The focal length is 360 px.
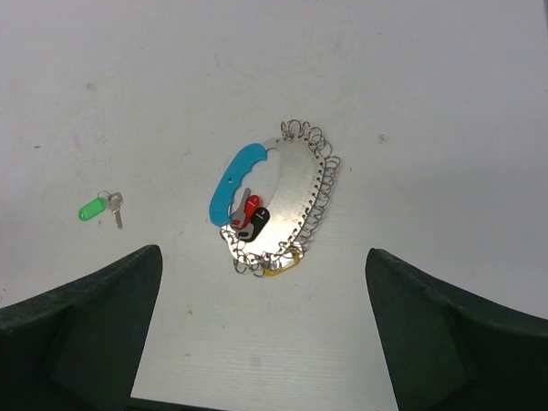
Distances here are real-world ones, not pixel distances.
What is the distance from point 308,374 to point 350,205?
19.4cm

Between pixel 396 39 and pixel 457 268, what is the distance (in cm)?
28.1

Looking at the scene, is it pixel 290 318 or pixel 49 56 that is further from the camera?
pixel 49 56

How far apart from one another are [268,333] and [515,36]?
43.8cm

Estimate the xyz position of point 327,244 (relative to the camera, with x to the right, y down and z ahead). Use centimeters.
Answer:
(6.2, 4.5, 41.4)

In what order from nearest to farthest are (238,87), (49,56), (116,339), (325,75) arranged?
(116,339) < (325,75) < (238,87) < (49,56)

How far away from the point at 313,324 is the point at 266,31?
0.388 meters

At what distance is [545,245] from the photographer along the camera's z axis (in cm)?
35.6

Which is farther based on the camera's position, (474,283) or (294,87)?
(294,87)

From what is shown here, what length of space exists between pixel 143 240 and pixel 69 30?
15.64 inches

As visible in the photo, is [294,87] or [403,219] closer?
[403,219]

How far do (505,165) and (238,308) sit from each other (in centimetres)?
33.6

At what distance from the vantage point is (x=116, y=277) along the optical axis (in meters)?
0.102

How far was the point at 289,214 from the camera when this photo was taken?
0.433 meters

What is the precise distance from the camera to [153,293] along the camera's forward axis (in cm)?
13.7

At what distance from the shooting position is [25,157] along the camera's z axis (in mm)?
567

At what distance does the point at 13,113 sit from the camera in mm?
593

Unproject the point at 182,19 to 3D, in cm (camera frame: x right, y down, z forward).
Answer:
(-13.7, -27.9, 53.6)

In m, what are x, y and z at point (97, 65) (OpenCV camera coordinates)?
(-0.281, -0.223, 0.564)

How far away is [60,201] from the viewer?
1.739 ft

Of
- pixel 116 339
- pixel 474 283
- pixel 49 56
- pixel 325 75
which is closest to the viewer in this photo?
pixel 116 339

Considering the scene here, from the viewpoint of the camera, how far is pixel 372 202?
0.410 metres

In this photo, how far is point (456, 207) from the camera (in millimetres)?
385
